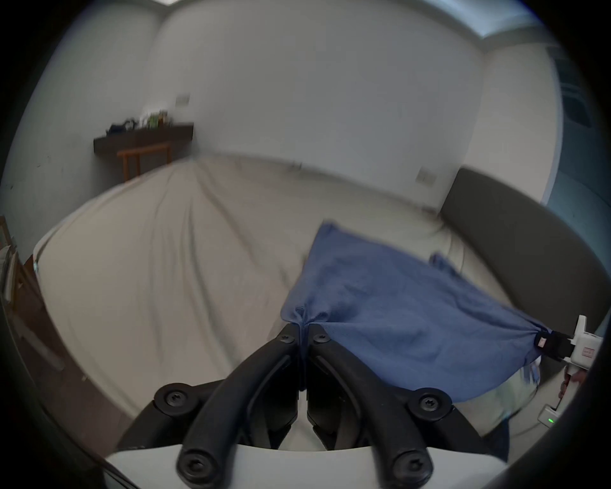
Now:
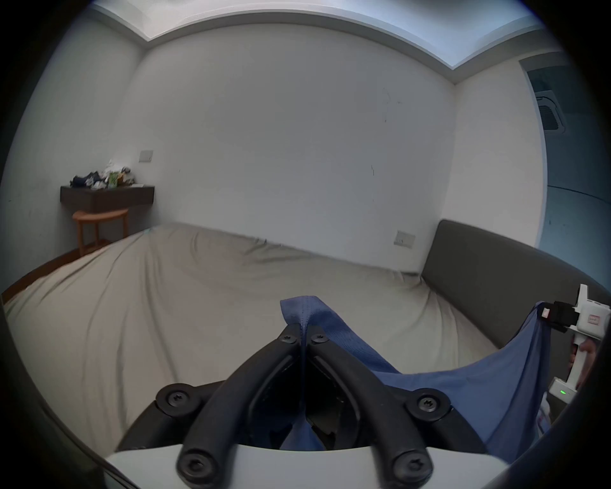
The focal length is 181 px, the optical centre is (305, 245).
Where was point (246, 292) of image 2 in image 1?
[290, 191]
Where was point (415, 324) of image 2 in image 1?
[426, 237]
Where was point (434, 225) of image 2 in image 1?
[455, 169]
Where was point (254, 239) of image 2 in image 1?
[290, 164]
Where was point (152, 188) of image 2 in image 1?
[190, 126]
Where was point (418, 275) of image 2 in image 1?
[437, 212]
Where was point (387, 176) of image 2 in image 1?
[412, 118]
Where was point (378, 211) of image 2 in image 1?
[403, 147]
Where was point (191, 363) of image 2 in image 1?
[252, 222]
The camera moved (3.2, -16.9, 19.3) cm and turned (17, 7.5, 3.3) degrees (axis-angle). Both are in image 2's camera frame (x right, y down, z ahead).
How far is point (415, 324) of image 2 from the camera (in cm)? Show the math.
Match in image 1: (426, 237)
Lens distortion: too large to triangulate
Estimated depth: about 63.4 cm
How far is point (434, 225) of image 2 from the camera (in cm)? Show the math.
Match in image 1: (455, 169)
Lens distortion: too large to triangulate
Estimated depth: about 118.9 cm
